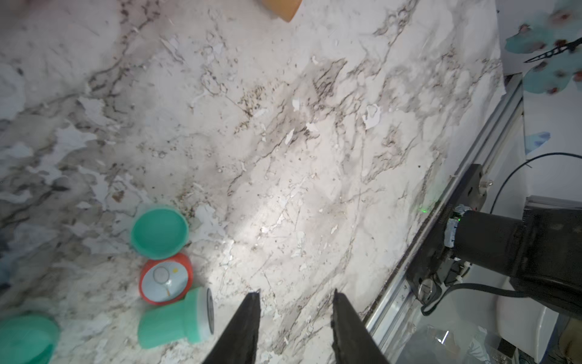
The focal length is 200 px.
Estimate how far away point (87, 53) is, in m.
0.092
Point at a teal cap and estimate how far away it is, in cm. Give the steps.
Location: (159, 232)
Edges: (159, 207), (159, 259)
Apparent span = 259 − 207 = 52 px
Physical span ≈ 2.6 cm
Depth = focal length × physical span / apparent span = 200 × 2.6 / 52 = 10.0 cm
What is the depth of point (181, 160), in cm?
11.6
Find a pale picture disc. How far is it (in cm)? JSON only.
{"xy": [165, 278], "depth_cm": 11.5}
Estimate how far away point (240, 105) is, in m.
0.128
